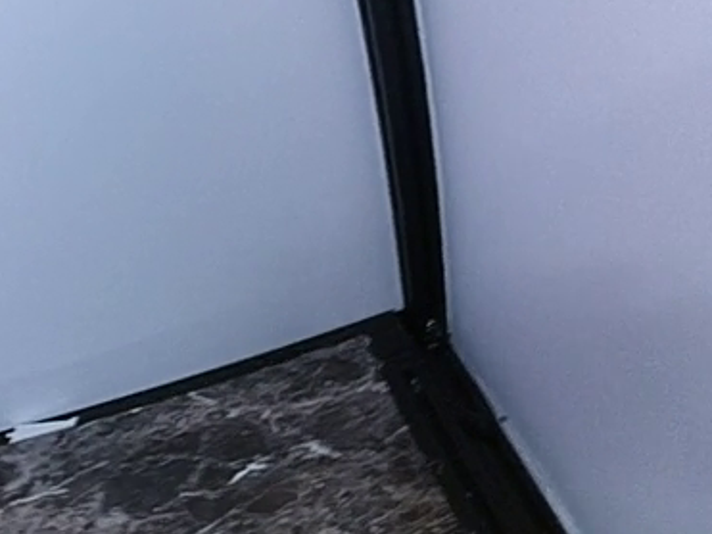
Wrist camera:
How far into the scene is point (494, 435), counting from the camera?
46.2 cm
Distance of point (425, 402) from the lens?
46.9 cm
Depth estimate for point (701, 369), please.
23.8 cm
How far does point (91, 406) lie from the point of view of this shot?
51.0 cm
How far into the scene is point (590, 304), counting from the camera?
31.8 cm
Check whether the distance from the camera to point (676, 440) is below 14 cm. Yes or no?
no
